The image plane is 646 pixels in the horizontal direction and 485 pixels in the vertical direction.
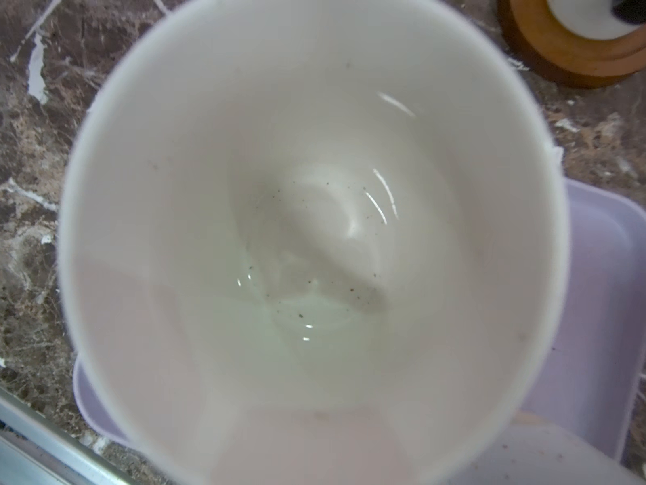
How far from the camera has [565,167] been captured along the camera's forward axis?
181 mm

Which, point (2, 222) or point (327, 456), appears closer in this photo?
point (327, 456)

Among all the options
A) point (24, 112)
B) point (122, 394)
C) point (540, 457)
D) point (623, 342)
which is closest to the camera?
point (122, 394)

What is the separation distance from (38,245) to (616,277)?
37.2 cm

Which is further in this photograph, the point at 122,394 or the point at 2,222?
the point at 2,222

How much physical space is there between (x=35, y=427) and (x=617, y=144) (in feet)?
1.358

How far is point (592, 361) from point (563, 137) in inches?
5.16

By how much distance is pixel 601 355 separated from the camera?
0.550ft

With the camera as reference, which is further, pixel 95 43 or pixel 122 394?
pixel 95 43

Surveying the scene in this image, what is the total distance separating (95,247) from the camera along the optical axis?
50 mm

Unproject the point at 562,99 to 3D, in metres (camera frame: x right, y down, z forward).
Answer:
(0.157, -0.088, 0.184)

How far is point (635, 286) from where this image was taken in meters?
0.168

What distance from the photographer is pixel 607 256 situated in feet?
0.566

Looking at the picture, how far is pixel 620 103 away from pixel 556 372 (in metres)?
0.167

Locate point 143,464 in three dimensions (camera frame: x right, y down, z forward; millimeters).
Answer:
(-114, 131, 168)

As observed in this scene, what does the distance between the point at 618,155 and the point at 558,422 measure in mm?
161

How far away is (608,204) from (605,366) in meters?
0.090

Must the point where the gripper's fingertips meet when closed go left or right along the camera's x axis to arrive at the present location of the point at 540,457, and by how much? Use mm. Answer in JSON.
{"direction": "right", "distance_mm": 93}

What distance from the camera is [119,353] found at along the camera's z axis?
4.9cm

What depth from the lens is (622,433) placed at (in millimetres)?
155

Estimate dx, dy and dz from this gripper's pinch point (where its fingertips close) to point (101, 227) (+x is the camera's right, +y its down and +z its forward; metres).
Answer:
(-0.038, -0.053, -0.043)

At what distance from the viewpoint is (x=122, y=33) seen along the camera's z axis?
0.190m

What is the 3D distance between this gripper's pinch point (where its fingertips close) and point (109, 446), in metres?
0.168

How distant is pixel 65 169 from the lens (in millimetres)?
182

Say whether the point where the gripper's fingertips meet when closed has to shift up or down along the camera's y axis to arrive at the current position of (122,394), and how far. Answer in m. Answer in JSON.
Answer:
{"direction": "up", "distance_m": 0.026}

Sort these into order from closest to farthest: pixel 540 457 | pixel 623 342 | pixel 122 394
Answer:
pixel 122 394
pixel 540 457
pixel 623 342

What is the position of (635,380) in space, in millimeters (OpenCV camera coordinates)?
(174, 72, 158)
